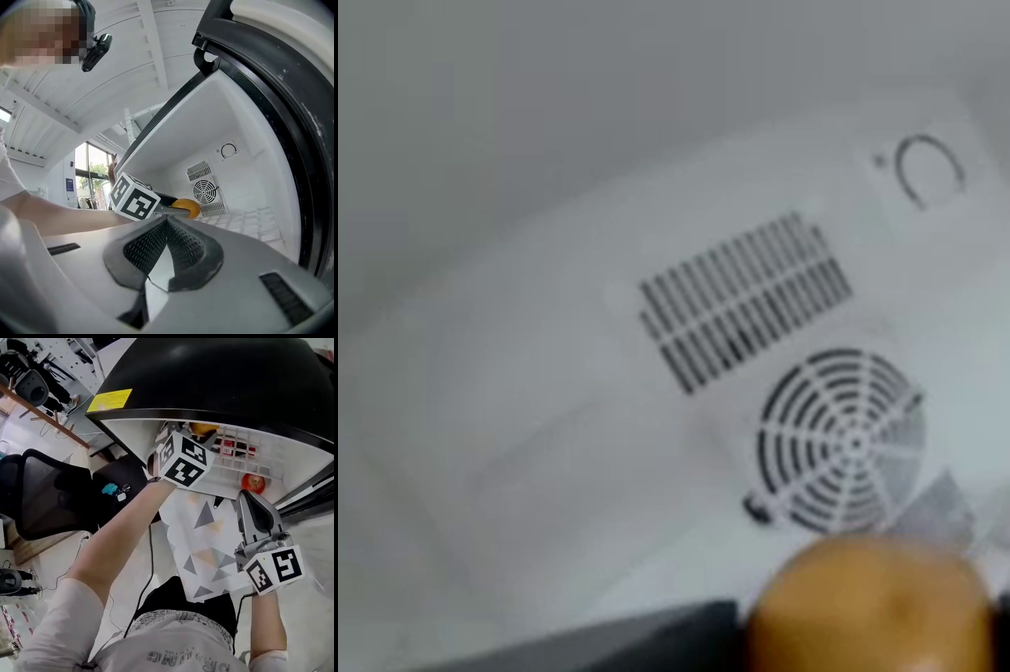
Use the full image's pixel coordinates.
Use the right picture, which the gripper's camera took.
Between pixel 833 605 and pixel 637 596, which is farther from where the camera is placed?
pixel 637 596

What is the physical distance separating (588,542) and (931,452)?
15.3 centimetres

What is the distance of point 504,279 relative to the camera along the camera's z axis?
16.8 cm

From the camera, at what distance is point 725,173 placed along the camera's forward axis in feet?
0.59

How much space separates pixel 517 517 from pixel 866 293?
16.8 cm

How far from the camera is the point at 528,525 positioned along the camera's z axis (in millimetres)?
157

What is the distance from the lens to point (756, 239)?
0.18 metres

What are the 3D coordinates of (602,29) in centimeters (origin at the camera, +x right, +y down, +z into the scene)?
(-2.3, -7.4, 10.3)

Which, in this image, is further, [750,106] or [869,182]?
[869,182]

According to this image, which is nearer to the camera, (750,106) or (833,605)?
(833,605)

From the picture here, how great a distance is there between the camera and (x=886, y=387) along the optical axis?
0.536 feet

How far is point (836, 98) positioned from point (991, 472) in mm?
206

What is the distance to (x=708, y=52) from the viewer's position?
12.6 cm

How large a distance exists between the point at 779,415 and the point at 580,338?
7.9 centimetres

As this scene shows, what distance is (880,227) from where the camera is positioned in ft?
0.60

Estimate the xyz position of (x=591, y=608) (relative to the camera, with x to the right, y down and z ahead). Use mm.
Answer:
(-38, 100, 154)

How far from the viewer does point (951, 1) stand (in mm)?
122

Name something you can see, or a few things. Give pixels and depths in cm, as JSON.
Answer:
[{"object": "orange", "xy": [869, 667], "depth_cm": 5.9}, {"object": "round fan grille", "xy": [838, 432], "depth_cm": 15.7}]
